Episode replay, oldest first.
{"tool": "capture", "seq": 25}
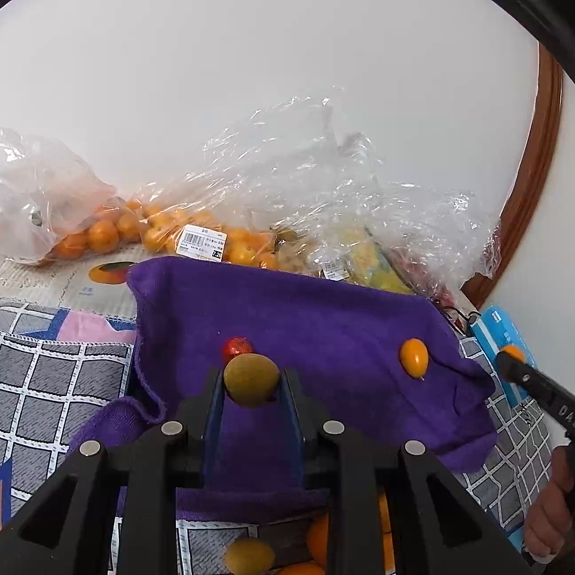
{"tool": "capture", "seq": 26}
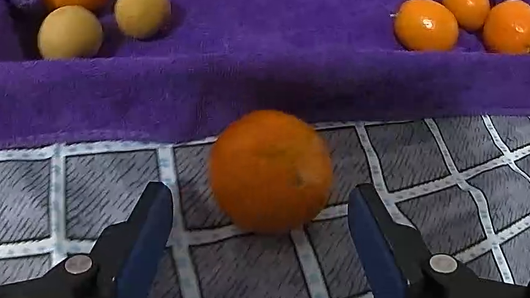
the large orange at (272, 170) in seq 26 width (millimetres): 40
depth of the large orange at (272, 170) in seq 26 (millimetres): 111
